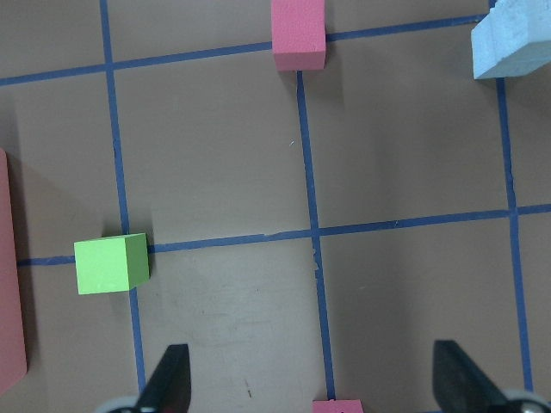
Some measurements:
1. Judging from the image, how far is the spot at pixel (88, 308) from the spot at pixel (2, 274)?
A) 11.1 cm B) 6.3 cm
A) 11.1 cm
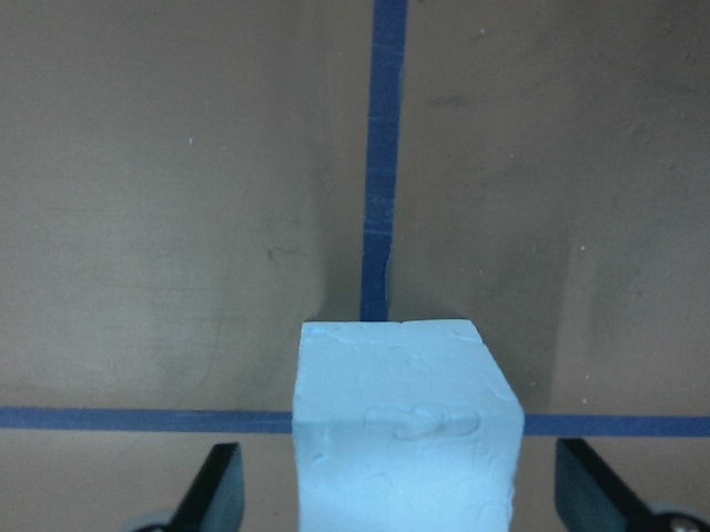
2. Judging from the image, how far is the spot at pixel (465, 29) from the spot at pixel (555, 459)?
A) 29.2 cm B) 12.4 cm C) 19.0 cm
B) 12.4 cm
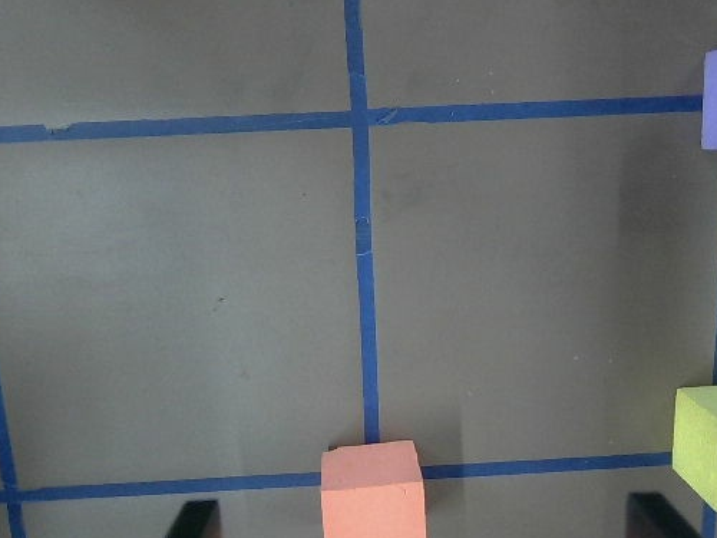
3. Judging from the image, how far is the spot at pixel (210, 405) from the spot at pixel (91, 92)?
A) 5.3 cm B) 41.6 cm C) 10.5 cm D) 20.9 cm
D) 20.9 cm
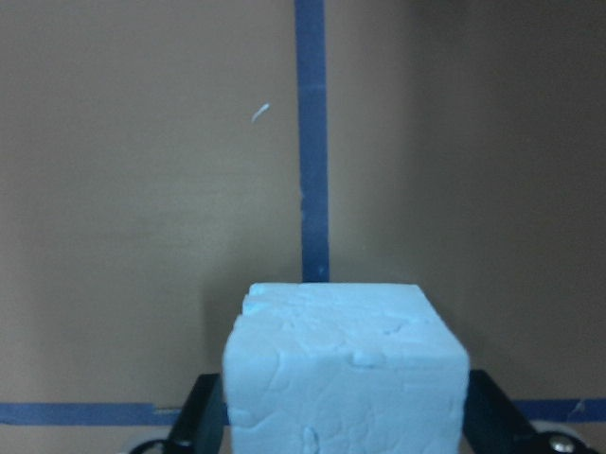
4. Judging from the image, how far is the spot at pixel (121, 298) from the spot at pixel (476, 31)?
A) 25.7 cm B) 41.9 cm C) 15.7 cm
C) 15.7 cm
